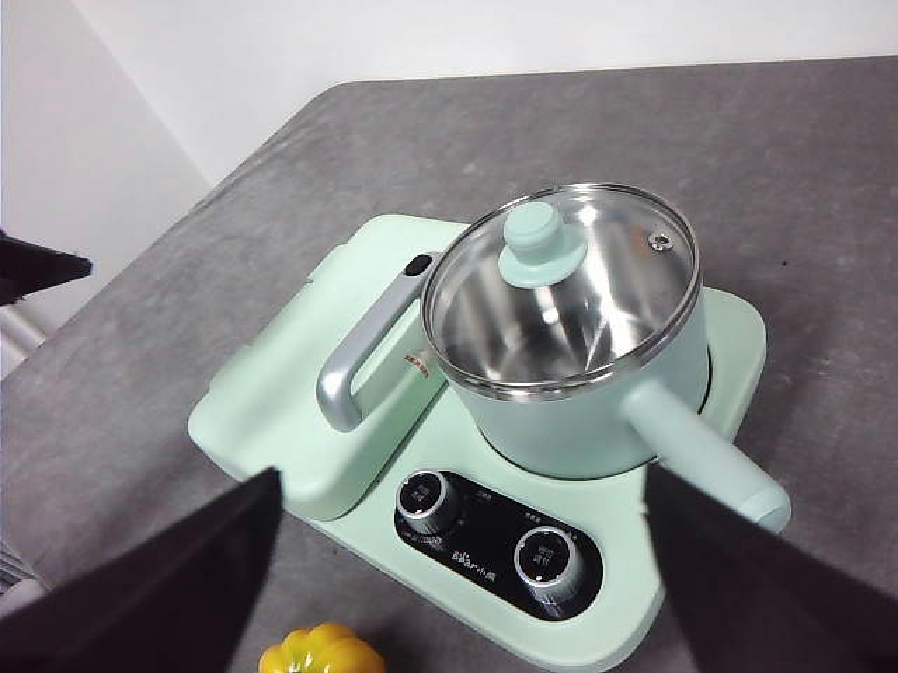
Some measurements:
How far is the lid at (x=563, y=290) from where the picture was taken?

32.8 cm from the camera.

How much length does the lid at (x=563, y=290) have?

My estimate is 15.2 cm.

